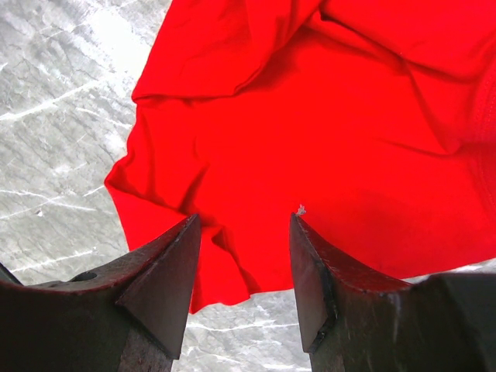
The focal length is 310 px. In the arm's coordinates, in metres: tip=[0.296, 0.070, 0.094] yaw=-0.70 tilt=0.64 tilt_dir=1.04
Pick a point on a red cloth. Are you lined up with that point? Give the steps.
Red cloth: at (346, 108)
Going straight down, the gripper lands at: (262, 183)
Gap right in the image ≈ 0.056 m
Gap up in the image ≈ 0.054 m
Image right, in the arm's axes = (cos(yaw), sin(yaw)) = (cos(-0.70), sin(-0.70)) = (0.765, -0.644)
Image up, in the arm's axes = (-sin(yaw), cos(yaw)) = (0.644, 0.765)
Move = gap right · image right + gap up · image up = 0.056 · (0.765, -0.644) + 0.054 · (0.644, 0.765) = (0.078, 0.005) m
New position = tip + move = (0.296, 0.070) + (0.078, 0.005) = (0.374, 0.075) m
Length of the move = √(0.078² + 0.005²) = 0.078 m
Lined up (within 0.02 m)? 0.078 ≥ 0.02, so no
